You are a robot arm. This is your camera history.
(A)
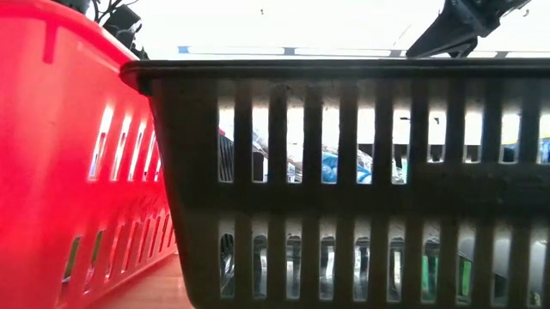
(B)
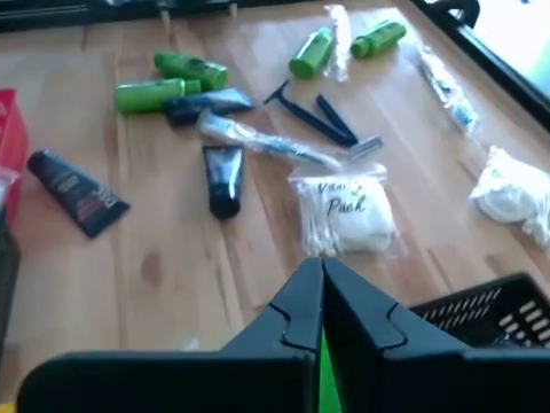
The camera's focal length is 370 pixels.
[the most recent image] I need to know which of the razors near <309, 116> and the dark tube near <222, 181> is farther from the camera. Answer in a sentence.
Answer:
Between the razors near <309, 116> and the dark tube near <222, 181>, the greater distance from the camera belongs to the razors.
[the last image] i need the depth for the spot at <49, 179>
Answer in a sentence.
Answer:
The spot at <49, 179> lies at roughly 35.5 cm from the camera.
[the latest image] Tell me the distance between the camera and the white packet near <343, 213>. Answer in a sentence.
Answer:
The picture puts the white packet near <343, 213> at a depth of 33.2 cm.
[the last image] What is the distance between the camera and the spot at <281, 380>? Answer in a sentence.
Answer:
The camera sees the spot at <281, 380> at a depth of 3.4 cm.
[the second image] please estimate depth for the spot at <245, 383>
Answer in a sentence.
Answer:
The spot at <245, 383> has a depth from the camera of 3.4 cm.
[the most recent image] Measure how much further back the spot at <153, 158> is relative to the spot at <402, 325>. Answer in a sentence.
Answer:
Seen from the camera, the spot at <153, 158> lies further off than the spot at <402, 325> by about 33.7 cm.
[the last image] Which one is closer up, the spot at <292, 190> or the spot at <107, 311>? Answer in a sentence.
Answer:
Of the two, the spot at <292, 190> and the spot at <107, 311>, the one nearest the camera is the spot at <107, 311>.
